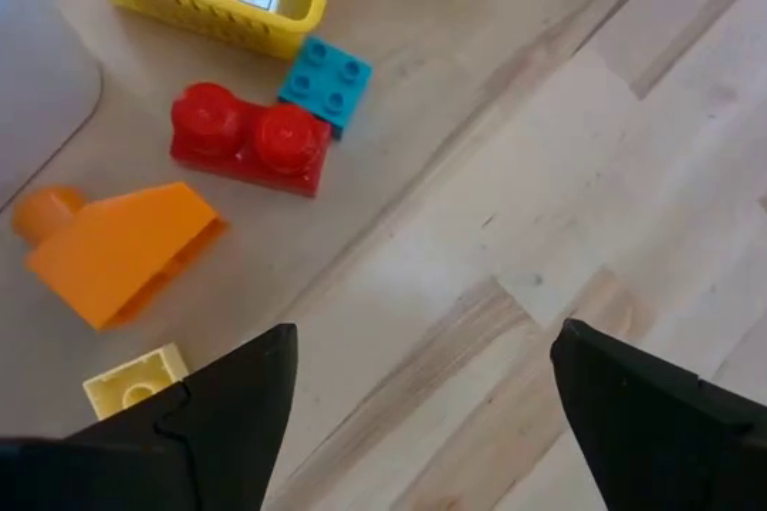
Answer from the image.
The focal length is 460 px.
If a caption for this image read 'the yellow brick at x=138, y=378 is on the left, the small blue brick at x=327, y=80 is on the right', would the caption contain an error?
no

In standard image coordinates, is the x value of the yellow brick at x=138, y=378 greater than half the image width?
no

